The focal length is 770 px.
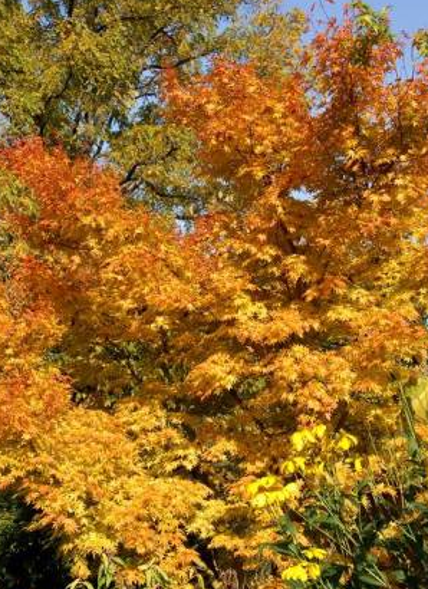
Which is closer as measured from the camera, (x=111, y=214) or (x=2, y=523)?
(x=111, y=214)

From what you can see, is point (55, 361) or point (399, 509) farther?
point (55, 361)

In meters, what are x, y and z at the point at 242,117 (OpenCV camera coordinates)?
(0.24, -1.53, 6.77)

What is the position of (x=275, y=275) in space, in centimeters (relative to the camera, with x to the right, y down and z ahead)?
(55, -17, 699)

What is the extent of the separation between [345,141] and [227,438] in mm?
2781

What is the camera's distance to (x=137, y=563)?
673 cm

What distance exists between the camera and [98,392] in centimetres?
832

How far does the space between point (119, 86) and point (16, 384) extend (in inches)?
408

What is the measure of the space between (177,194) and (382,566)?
13.1 meters

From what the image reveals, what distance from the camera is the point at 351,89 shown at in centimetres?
648

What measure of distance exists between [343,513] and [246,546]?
117 inches

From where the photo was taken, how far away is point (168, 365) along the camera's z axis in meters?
8.04

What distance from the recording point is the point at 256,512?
19.7 ft

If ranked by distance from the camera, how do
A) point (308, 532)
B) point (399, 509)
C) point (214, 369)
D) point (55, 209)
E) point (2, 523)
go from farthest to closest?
point (2, 523) → point (55, 209) → point (214, 369) → point (308, 532) → point (399, 509)

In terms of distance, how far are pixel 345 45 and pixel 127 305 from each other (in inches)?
114

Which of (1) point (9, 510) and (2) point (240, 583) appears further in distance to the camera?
(1) point (9, 510)

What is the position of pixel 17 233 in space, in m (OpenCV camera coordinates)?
(-2.15, -0.66, 8.51)

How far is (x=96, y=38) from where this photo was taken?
14.6 metres

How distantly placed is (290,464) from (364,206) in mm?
3733

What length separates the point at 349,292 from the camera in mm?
6626

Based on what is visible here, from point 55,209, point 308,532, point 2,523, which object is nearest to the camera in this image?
point 308,532

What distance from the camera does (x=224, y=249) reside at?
691 centimetres

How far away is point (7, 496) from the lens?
42.3 feet
